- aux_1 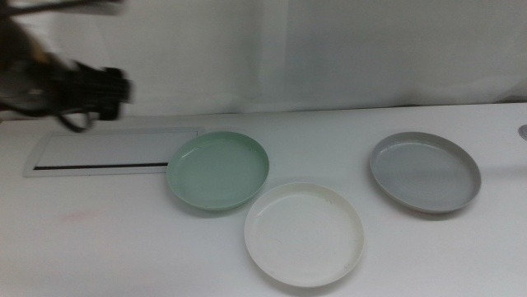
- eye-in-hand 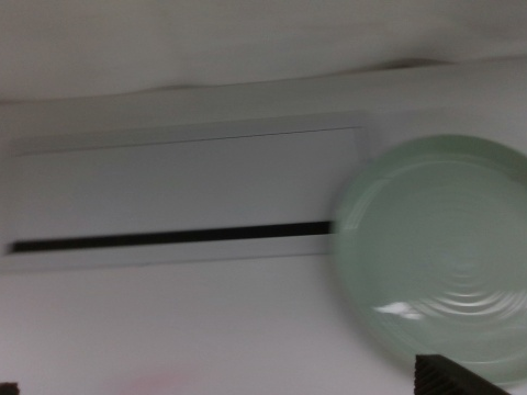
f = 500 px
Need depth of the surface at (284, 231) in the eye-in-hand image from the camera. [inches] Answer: 15.9
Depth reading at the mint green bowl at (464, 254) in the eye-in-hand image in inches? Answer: 14.9
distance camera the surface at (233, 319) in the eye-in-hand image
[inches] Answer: 15.1
